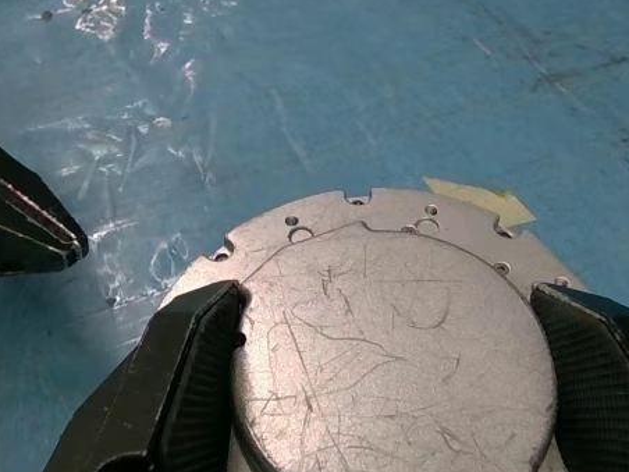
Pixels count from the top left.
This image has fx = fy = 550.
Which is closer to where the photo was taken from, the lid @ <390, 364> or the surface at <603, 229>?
The lid @ <390, 364>.
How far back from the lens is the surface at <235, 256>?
Approximately 0.111 m.
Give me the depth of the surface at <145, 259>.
Approximately 0.163 m.
